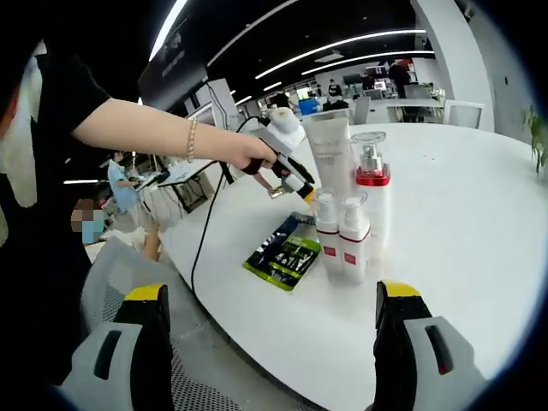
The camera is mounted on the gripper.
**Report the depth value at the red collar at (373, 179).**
The depth is 6.3 in.

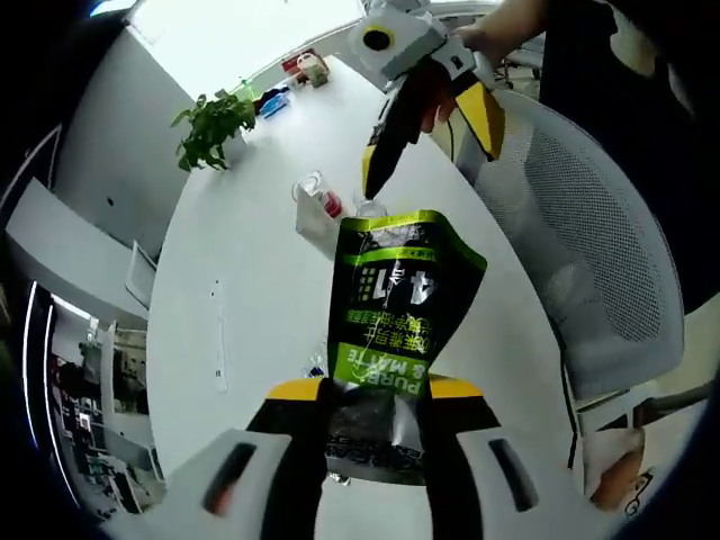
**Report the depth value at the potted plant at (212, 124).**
The depth is 24.0 in.

